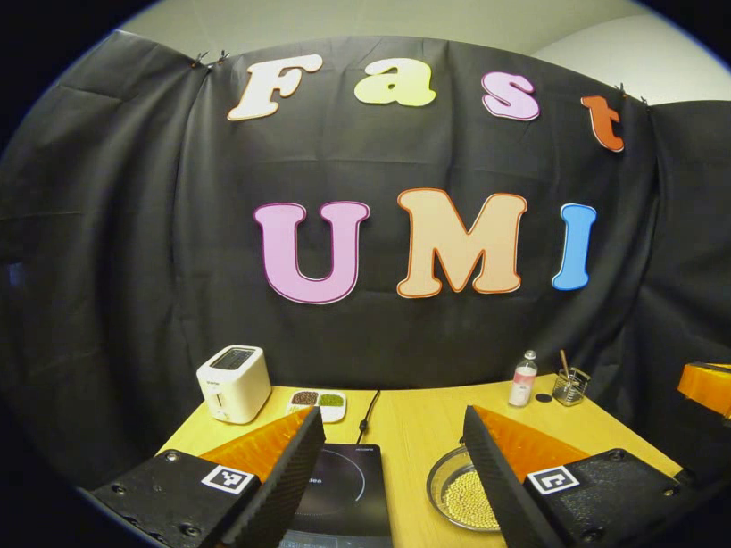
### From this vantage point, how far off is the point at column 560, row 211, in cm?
About 63.3 centimetres.

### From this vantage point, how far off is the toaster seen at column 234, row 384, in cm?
About 54.6 centimetres.

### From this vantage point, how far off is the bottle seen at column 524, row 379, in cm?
About 57.1 centimetres.

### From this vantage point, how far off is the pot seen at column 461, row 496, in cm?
About 29.5 centimetres.

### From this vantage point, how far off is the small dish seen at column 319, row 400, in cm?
About 68.0 centimetres.

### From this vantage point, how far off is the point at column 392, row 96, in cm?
About 64.5 centimetres.

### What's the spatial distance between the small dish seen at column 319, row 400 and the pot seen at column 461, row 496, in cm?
About 46.9 centimetres.

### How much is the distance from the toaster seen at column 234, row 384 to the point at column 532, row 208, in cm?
About 88.1 centimetres.

